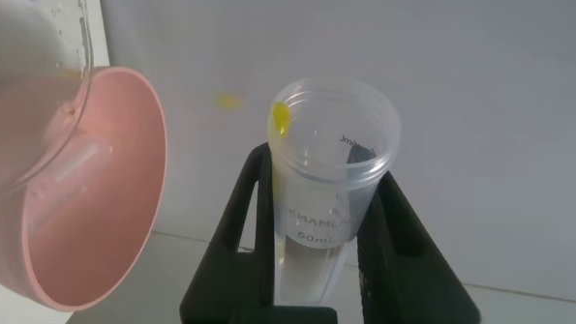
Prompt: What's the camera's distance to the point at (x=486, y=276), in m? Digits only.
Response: 0.411

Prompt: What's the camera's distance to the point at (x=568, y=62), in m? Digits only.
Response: 0.268

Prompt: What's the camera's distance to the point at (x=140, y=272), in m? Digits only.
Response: 0.442

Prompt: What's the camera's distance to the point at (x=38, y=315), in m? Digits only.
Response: 0.254

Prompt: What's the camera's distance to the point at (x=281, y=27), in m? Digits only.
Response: 0.267

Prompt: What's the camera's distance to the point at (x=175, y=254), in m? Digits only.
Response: 0.424

